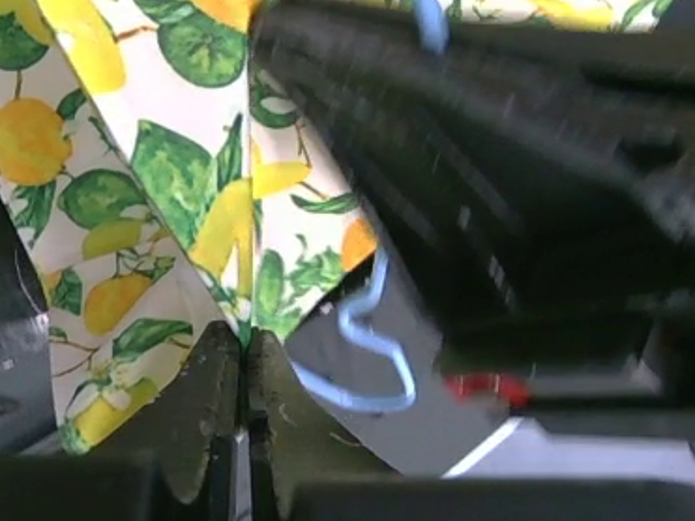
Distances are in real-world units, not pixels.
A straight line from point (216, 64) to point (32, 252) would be 67 millimetres long.
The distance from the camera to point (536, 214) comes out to 144 millimetres.
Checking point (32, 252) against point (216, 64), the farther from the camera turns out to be point (32, 252).
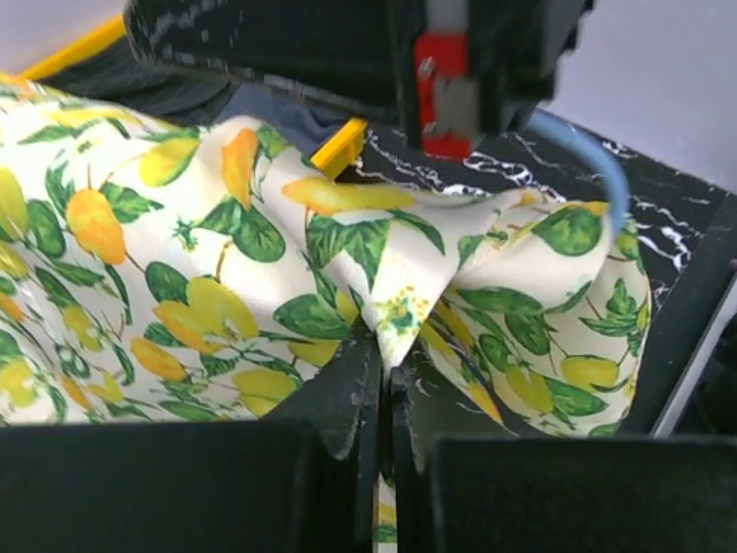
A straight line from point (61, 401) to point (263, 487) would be 233 millimetres long.
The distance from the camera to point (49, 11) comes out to 669 millimetres.
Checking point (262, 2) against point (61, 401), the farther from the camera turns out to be point (61, 401).
